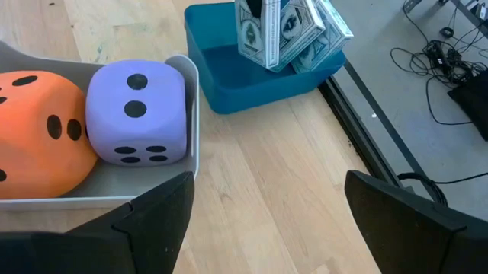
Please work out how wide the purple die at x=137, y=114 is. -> Approximately 0.076 m
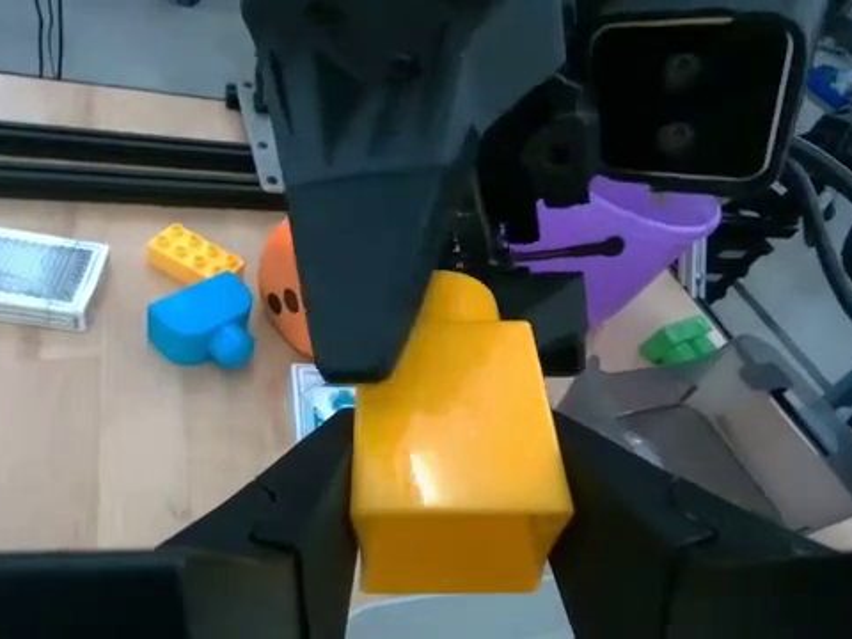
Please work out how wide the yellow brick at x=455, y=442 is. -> Approximately 0.031 m
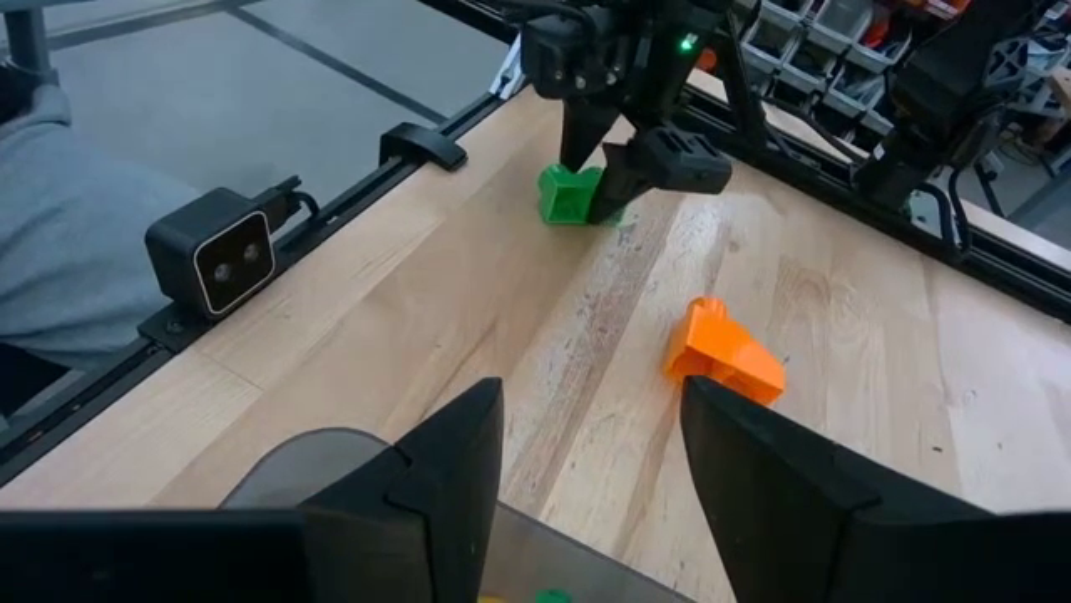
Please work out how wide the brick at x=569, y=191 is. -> Approximately 0.036 m
